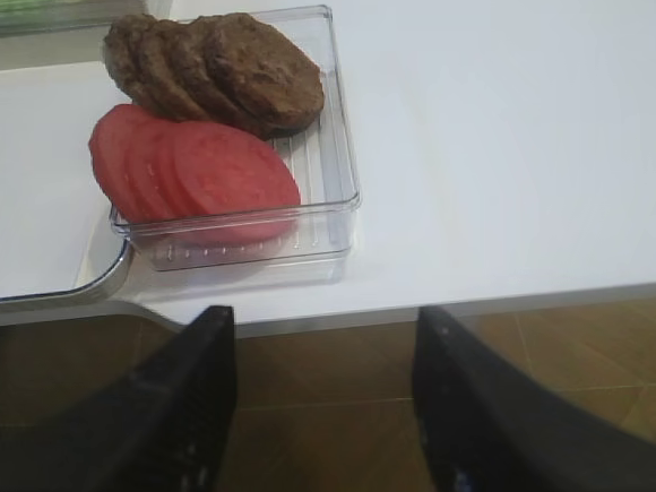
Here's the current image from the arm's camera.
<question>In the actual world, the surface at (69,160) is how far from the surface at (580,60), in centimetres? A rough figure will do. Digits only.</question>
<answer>38</answer>
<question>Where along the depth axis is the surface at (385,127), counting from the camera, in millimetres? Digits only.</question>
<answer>393</answer>
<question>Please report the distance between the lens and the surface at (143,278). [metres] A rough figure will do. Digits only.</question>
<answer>0.33</answer>
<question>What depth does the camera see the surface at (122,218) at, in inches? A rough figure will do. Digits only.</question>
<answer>12</answer>
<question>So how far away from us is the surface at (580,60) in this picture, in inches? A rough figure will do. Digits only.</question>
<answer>17</answer>
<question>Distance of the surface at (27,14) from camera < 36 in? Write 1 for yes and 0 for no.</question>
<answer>1</answer>
